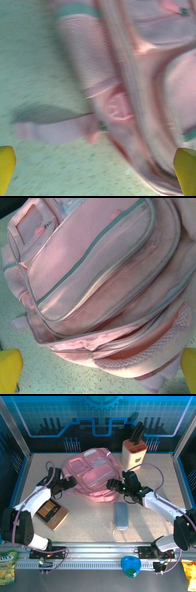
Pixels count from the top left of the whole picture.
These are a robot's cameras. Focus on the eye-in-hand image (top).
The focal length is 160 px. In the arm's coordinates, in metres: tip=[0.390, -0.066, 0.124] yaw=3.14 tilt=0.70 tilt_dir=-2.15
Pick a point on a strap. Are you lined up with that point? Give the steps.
Strap: pixel (55, 130)
Where the gripper would land if it went straight down: (56, 134)
Error right in the picture ≈ -0.002 m
Error up in the picture ≈ 0.003 m
Picture right, in the arm's axes = (cos(yaw), sin(yaw)) = (cos(3.14), sin(3.14)) = (-1.000, 0.002)
Picture up, in the arm's axes = (-sin(yaw), cos(yaw)) = (-0.002, -1.000)
Move = error right × picture right + error up × picture up = -0.002 × (-1.000, 0.002) + 0.003 × (-0.002, -1.000) = (0.002, -0.003) m
New position = tip + move = (0.390, -0.066) + (0.002, -0.003) = (0.392, -0.069) m
Distance to move = √(0.002² + (-0.003)²) = 0.004 m
Lined up (within 0.02 m)? 0.004 < 0.02, so yes
